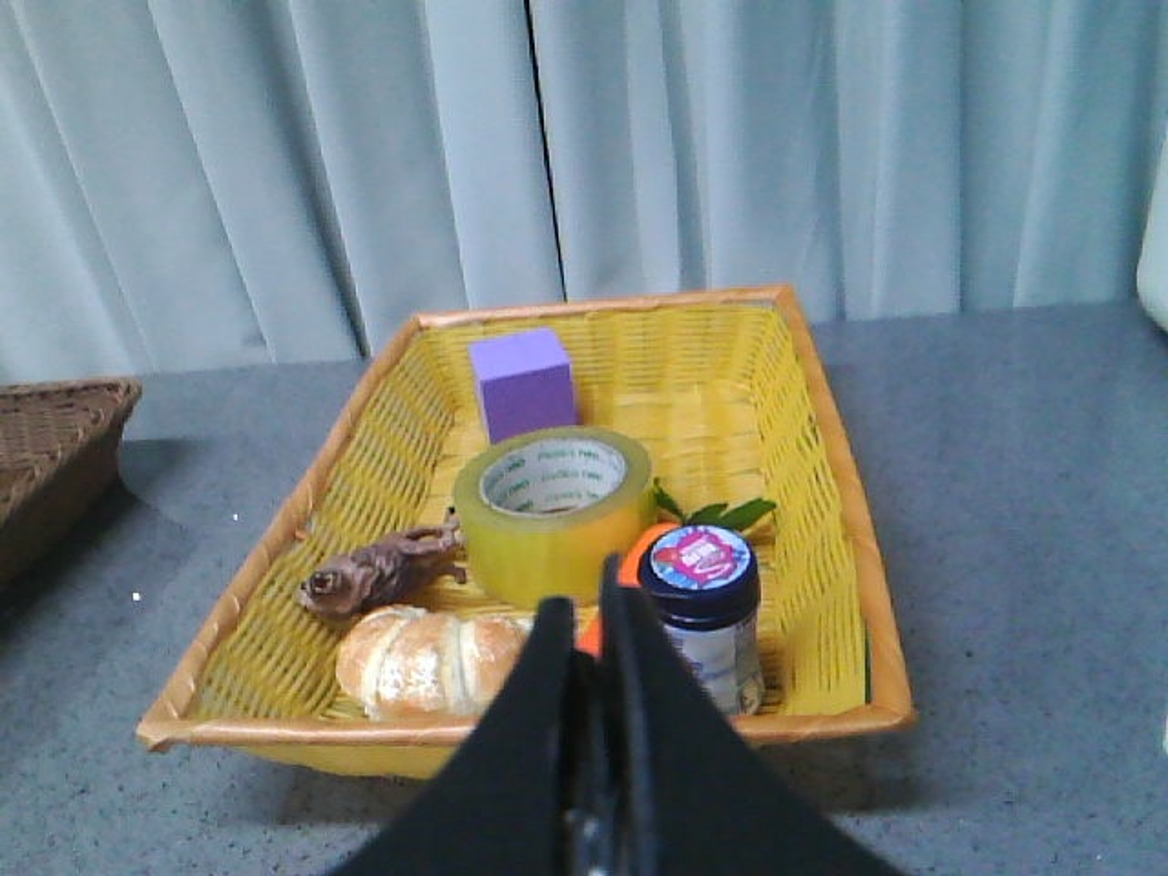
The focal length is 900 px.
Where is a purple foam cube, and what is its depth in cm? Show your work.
Position in the image: (524, 382)
Endpoints: (478, 394), (572, 371)
Apparent size = √((572 − 478)² + (394 − 371)²) = 97 px
Physical size ≈ 6.3 cm
Depth = focal length × physical size ÷ apparent size = 900 × 6.3 ÷ 97 = 58.5 cm
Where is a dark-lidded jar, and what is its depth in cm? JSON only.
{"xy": [707, 612], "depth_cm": 34.9}
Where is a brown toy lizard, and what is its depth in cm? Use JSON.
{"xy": [378, 568], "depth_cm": 43.8}
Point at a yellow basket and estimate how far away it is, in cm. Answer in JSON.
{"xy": [831, 550], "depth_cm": 41.2}
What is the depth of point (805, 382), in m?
0.519
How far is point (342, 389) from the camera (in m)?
0.768
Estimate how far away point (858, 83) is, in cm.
69.3
